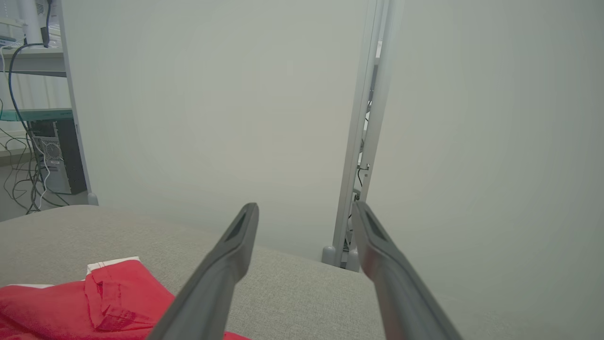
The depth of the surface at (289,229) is 28.3 in.
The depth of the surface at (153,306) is 9.4 in.
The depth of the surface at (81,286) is 10.0 in.
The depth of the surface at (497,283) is 23.2 in.
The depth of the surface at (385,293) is 2.7 in.
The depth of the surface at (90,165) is 34.1 in.
